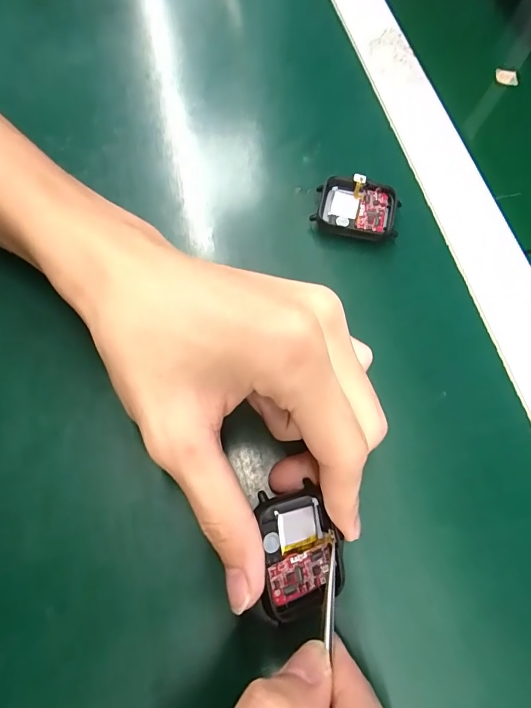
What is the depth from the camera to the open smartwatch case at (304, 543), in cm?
16.7
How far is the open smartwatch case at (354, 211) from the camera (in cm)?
24.1
